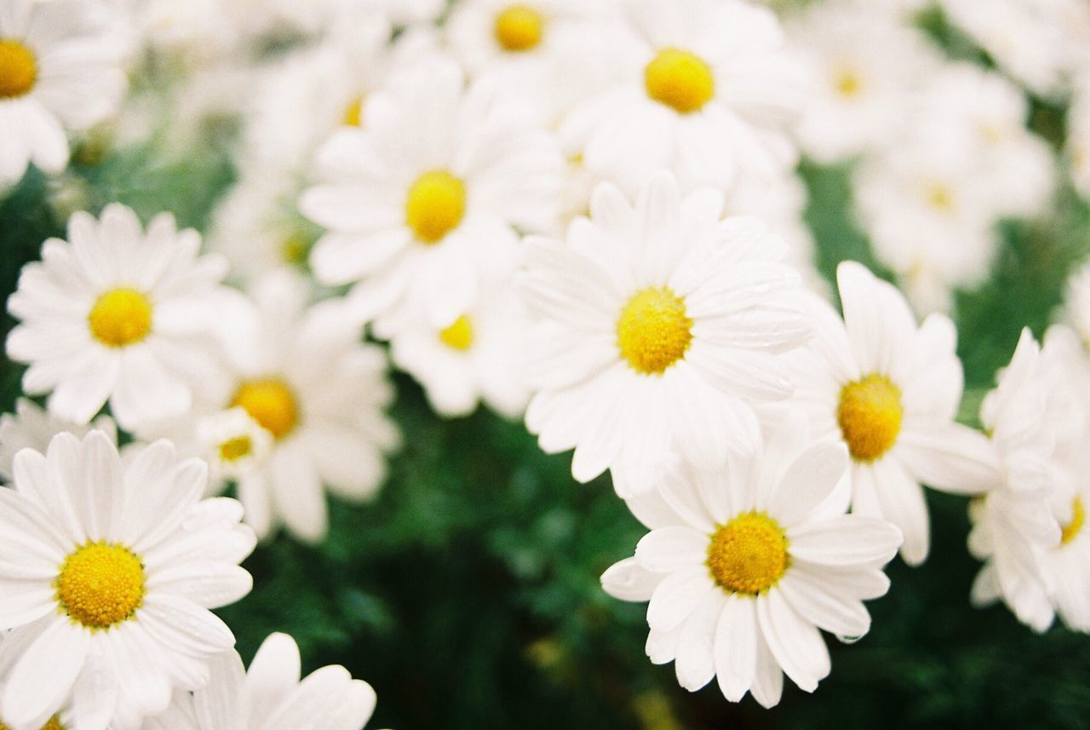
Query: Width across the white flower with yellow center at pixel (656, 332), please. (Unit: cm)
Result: 5.5 cm
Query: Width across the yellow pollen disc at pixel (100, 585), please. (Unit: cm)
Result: 1.5 cm
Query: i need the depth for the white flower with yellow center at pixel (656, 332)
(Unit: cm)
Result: Roughly 19.1 cm.
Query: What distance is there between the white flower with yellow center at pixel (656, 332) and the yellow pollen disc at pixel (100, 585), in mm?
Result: About 103 mm.
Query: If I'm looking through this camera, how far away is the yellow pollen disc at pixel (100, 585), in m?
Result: 0.183 m or so.
